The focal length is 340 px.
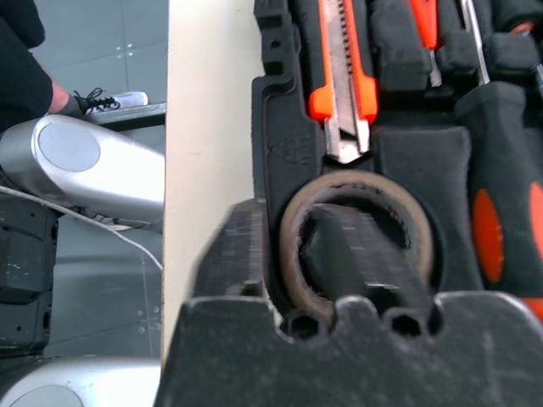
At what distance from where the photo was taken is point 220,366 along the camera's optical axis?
0.161 ft

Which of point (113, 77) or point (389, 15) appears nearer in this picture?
point (389, 15)

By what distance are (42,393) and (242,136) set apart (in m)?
0.237

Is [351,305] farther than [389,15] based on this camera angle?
No

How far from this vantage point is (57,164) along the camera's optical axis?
31.4 centimetres

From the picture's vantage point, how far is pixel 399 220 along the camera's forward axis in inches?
4.69

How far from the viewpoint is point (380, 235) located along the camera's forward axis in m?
0.091

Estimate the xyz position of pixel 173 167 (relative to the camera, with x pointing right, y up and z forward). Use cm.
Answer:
(-4.6, 1.6, 16.2)

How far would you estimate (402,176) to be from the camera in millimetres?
126

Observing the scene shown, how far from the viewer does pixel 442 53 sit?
5.72 inches

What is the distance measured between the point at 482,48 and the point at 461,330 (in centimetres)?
14.2

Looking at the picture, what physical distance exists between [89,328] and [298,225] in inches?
38.56

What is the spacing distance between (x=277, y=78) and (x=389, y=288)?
101mm

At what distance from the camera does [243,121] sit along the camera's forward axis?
168 millimetres

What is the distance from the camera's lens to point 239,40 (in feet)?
0.619

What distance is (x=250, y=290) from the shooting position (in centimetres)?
6.9

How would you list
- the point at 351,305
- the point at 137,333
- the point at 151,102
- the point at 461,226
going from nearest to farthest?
the point at 351,305
the point at 461,226
the point at 137,333
the point at 151,102

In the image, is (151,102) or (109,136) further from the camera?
(151,102)

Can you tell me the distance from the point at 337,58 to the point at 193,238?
0.338 ft

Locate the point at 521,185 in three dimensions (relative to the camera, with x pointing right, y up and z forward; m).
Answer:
(0.088, 0.005, 0.118)

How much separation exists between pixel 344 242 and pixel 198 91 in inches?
4.98

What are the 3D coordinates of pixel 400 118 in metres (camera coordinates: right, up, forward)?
(0.059, 0.037, 0.150)

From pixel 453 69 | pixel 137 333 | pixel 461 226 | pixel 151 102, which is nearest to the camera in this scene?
pixel 461 226
